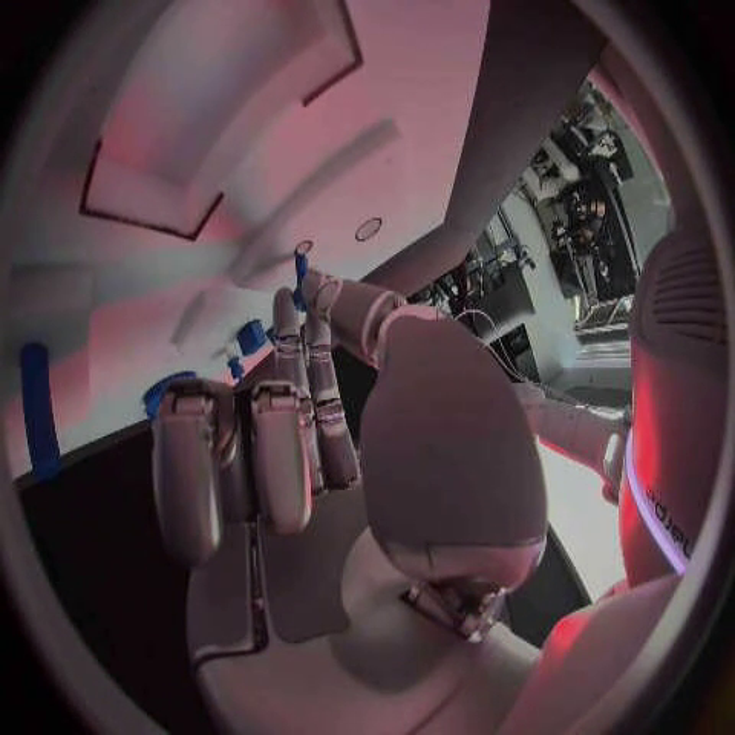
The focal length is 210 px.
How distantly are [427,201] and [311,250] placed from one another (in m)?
0.109

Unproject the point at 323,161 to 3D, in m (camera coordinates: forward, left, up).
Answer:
(0.072, 0.017, 0.072)

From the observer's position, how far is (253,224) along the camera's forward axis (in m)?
0.081

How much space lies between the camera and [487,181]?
16.3cm

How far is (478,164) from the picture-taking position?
0.426 ft

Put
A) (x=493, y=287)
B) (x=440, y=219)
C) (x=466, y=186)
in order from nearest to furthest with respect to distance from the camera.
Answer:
(x=466, y=186) → (x=440, y=219) → (x=493, y=287)

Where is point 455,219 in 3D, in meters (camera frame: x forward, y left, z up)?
(0.226, -0.121, 0.153)

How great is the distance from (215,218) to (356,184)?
7.1 cm

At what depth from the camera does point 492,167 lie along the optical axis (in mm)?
140

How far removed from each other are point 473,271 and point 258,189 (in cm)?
154.0

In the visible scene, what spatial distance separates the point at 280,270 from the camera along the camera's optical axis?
12.5cm

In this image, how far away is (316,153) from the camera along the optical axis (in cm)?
6.7

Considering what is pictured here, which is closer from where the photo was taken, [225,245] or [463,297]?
[225,245]

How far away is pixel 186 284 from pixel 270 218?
0.053 metres

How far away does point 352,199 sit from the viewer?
0.104 m

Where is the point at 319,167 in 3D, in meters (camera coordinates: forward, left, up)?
(0.074, 0.019, 0.070)

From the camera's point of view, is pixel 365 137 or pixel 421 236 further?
pixel 421 236

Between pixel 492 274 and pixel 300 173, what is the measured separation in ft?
5.311

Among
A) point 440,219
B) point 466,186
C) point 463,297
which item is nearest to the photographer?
point 466,186

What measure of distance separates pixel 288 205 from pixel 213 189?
46 mm

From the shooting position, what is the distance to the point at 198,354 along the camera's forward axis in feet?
0.489

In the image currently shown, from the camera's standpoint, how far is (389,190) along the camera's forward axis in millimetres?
116

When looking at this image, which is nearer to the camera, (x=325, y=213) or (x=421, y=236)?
(x=325, y=213)
